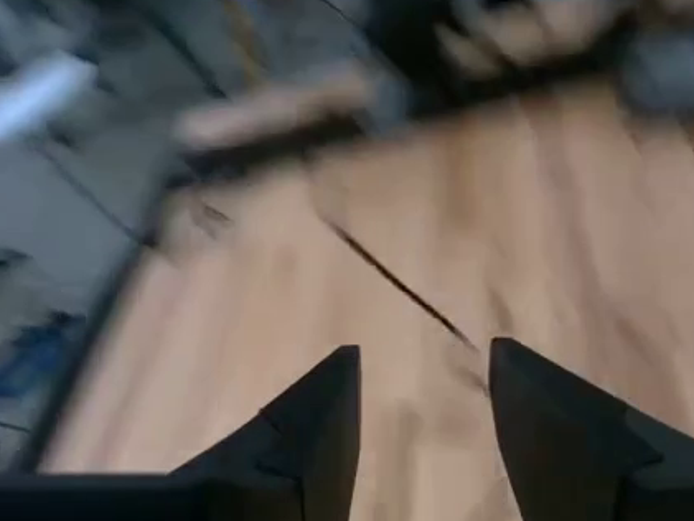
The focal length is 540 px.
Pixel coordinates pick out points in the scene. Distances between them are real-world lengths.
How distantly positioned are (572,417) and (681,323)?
0.340 m

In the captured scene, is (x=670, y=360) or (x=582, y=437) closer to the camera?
(x=582, y=437)

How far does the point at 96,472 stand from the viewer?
1.584ft

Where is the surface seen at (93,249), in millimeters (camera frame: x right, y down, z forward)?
(-1129, -46, 2450)

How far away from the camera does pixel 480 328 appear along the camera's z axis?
41.1 centimetres

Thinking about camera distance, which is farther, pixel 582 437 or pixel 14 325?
pixel 14 325

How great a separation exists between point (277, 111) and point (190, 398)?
44.0 cm

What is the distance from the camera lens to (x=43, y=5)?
3369mm

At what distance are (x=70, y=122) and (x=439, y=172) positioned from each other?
363.6cm

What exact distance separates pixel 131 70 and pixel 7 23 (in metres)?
0.712

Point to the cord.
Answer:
[401, 289]

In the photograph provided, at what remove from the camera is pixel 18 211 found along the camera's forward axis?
3047 millimetres

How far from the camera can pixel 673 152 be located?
17.35 inches

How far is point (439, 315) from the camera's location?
0.438 metres

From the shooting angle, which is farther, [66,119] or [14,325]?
[66,119]

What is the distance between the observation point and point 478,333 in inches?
16.12

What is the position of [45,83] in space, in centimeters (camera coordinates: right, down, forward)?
(-100.5, -59.1, 185.5)

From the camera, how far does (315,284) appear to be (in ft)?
1.713
